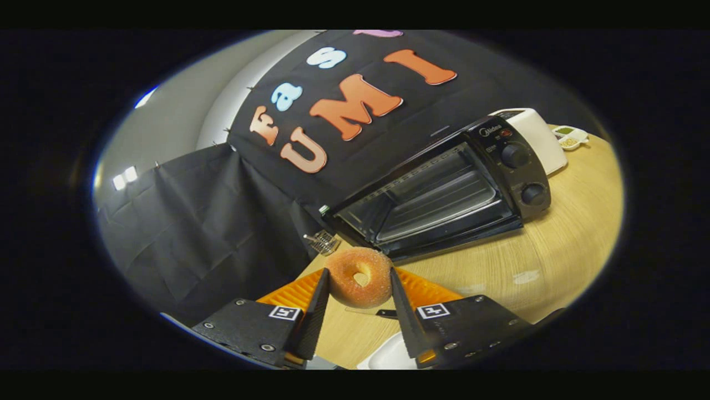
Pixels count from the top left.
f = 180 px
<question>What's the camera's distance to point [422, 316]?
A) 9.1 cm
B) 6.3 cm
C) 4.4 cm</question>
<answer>B</answer>
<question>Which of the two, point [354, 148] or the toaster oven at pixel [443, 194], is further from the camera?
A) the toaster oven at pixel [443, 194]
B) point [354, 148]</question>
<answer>B</answer>
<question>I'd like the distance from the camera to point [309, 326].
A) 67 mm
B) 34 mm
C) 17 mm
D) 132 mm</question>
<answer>A</answer>
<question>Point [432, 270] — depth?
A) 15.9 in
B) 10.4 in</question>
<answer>B</answer>
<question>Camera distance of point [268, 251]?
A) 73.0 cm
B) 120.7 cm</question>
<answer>B</answer>
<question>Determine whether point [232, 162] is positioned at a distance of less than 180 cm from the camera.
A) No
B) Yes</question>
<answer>B</answer>
